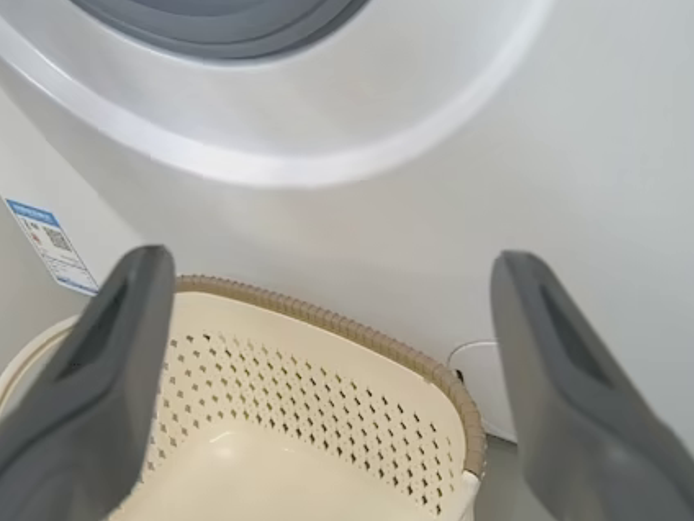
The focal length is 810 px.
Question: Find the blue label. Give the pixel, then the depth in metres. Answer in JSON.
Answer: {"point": [54, 248], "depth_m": 0.708}

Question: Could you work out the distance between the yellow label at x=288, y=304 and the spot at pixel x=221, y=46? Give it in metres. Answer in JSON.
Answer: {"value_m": null}

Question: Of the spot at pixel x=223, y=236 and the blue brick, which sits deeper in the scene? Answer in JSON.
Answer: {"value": null}

